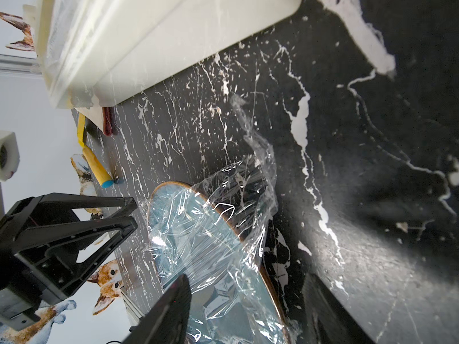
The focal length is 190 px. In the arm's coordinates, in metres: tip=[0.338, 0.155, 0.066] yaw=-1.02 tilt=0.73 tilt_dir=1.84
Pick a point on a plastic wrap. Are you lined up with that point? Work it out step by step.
Plastic wrap: pixel (207, 221)
Where the gripper would land if lowered vertically: (302, 233)
Offset right in the image ≈ -0.091 m
Offset up in the image ≈ -0.018 m (measured parallel to the ground, though from here the point appears above the landing spot)
Image right, in the arm's axes = (cos(yaw), sin(yaw)) = (cos(-1.02), sin(-1.02)) = (0.523, -0.852)
Image up, in the arm's axes = (-sin(yaw), cos(yaw)) = (0.852, 0.523)
Move = offset right × image right + offset up × image up = -0.091 × (0.523, -0.852) + (-0.018) × (0.852, 0.523) = (-0.063, 0.068) m
Goal = tip + move = (0.338, 0.155) + (-0.063, 0.068) = (0.275, 0.223) m
Distance to move = √((-0.063)² + 0.068²) = 0.093 m
Lined up (within 0.02 m)? 0.093 ≥ 0.02, so no
